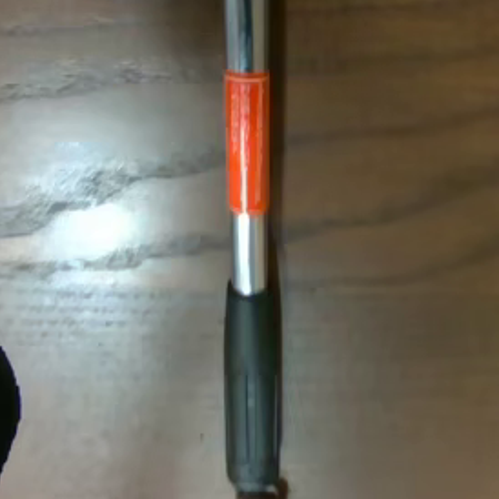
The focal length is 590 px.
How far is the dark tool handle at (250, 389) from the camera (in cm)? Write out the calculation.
Physical size ≈ 1.5 cm
Opposite edges: (226, 389), (277, 389)
Size in the image = 277 - 226 = 51 px
Depth = focal length · physical size / size in the image = 590 · 1.5 / 51 = 17.4 cm
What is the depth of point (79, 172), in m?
0.15
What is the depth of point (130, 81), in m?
0.14
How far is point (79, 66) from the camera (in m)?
0.14
